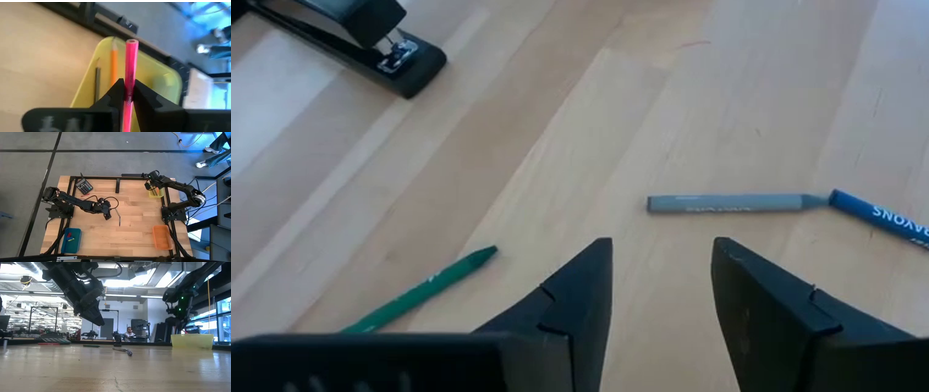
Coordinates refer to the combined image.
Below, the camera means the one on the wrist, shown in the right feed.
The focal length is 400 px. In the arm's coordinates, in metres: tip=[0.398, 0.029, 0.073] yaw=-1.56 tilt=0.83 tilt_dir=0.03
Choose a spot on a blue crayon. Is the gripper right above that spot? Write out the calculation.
Blue crayon: at (922, 229)
Where the gripper would land: (652, 315)
Error right in the image: about 0.128 m
Error up in the image: about 0.037 m
Image right, in the arm's axes = (cos(yaw), sin(yaw)) = (cos(-1.56), sin(-1.56)) = (0.011, -1.000)
Image up, in the arm's axes = (-sin(yaw), cos(yaw)) = (1.000, 0.011)
Move = error right * image right + error up * image up = 0.128 * (0.011, -1.000) + 0.037 * (1.000, 0.011) = (0.038, -0.128) m
Goal = tip + move = (0.398, 0.029) + (0.038, -0.128) = (0.436, -0.099) m
Length of the move = sqrt(0.038^2 + (-0.128)^2) = 0.134 m
Lined up (within 0.02 m)? 0.134 >= 0.02, so no
